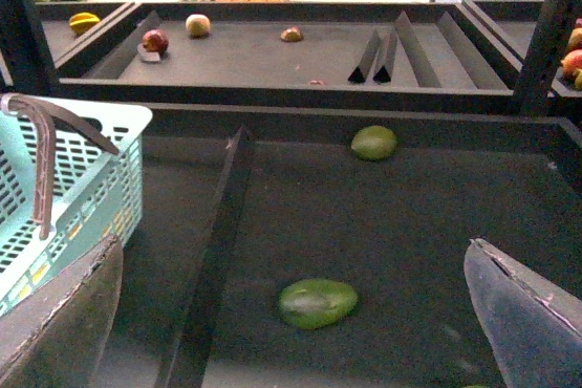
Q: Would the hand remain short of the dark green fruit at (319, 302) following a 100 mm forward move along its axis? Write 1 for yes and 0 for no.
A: 1
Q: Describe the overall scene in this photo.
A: A dark display stand with divided compartments holds a few scattered pieces of produce, with most of its space empty. A pale green basket with a brown handle sits at the left, and more fruit is visible on the tier behind. Two grey gripper fingers reach in from the lower left and right edges.
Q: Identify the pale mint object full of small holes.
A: It is a perforated basket with a brown carrying handle.
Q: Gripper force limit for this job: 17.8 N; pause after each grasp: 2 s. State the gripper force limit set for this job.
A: 17.8 N
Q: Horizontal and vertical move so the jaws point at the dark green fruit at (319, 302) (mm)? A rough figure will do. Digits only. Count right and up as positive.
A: [65, -342]
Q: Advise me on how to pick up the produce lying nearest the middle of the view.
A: Close the fingers gently across its narrower width and lift it straight up so it isn't bruised or rolled away.
